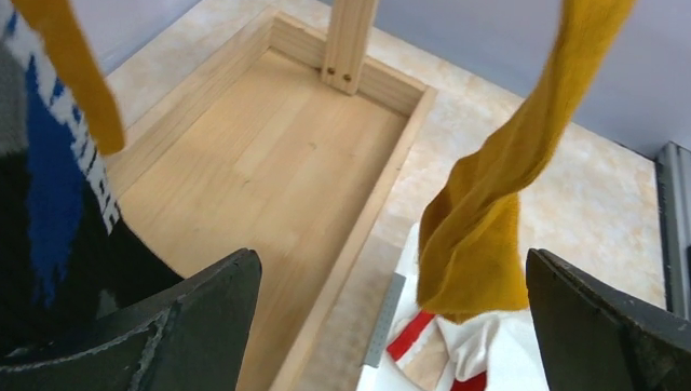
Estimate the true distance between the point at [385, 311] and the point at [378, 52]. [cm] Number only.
43.9
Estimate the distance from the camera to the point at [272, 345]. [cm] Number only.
40.3
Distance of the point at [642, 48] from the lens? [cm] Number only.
65.0
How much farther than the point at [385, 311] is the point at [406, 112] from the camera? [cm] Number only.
23.9
